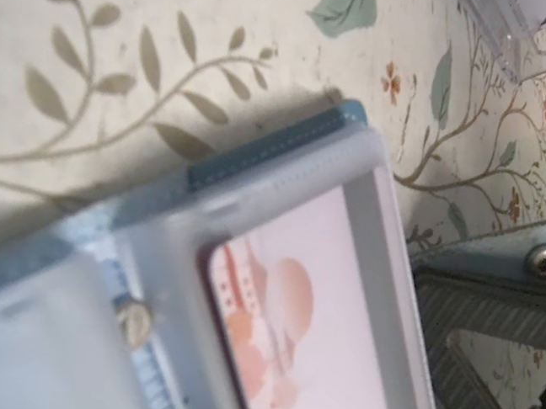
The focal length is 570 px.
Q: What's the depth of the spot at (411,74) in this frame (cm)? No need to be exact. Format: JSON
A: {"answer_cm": 17}
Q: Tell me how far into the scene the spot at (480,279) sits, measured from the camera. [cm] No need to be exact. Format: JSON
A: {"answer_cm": 14}
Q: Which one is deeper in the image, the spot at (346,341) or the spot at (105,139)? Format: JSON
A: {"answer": "spot at (346,341)"}
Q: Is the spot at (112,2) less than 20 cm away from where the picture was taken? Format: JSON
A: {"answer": true}
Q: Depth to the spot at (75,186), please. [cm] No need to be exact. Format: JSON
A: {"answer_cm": 8}
